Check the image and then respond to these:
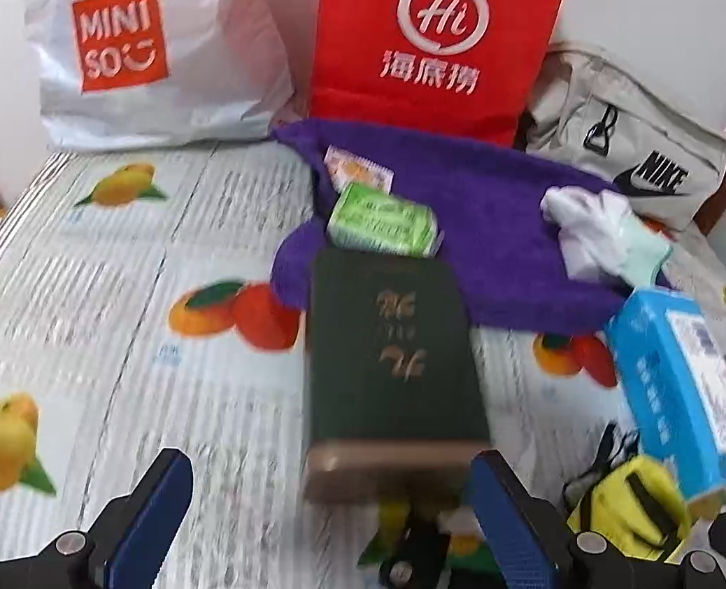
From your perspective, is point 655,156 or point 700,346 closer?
point 700,346

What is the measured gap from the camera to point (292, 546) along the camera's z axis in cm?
17.5

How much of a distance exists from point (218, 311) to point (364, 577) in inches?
6.93

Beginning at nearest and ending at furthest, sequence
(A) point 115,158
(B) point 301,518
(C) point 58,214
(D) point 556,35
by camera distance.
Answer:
(B) point 301,518
(C) point 58,214
(A) point 115,158
(D) point 556,35

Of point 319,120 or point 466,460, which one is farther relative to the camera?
point 319,120

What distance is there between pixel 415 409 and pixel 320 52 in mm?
353

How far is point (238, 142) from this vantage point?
1.296 ft

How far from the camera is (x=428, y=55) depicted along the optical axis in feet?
1.214

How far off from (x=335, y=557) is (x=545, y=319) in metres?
0.208

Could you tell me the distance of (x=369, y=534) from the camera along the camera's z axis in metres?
0.187

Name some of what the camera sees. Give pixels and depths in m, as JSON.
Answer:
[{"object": "crumpled white cloth", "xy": [593, 227], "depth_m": 0.316}, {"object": "green box", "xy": [389, 360], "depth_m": 0.183}, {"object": "fruit-print sheet", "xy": [71, 346], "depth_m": 0.218}, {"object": "purple towel", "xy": [485, 219], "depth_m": 0.377}, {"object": "green pack", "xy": [384, 219], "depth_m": 0.294}, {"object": "white Miniso bag", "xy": [150, 23], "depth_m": 0.251}]

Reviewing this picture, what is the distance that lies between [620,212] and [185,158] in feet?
1.281

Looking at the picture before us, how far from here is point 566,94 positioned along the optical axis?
0.417m

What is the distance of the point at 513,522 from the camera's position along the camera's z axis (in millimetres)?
80

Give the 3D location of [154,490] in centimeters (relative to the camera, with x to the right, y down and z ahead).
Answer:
(-4.7, 4.4, 8.2)

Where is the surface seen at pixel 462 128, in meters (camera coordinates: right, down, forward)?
(0.108, -0.179, 0.429)

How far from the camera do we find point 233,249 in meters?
0.295

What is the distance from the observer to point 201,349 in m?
0.237
